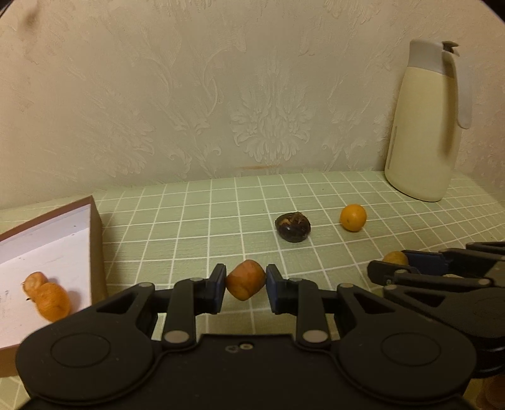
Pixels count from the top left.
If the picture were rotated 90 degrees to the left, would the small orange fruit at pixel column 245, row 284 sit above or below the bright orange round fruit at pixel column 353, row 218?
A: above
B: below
B
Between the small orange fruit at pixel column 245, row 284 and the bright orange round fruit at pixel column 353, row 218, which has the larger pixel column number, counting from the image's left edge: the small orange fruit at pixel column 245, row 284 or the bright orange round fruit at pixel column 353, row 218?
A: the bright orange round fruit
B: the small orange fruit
A
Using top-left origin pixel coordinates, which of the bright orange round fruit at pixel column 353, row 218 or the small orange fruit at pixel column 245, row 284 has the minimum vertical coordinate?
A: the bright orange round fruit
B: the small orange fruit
A
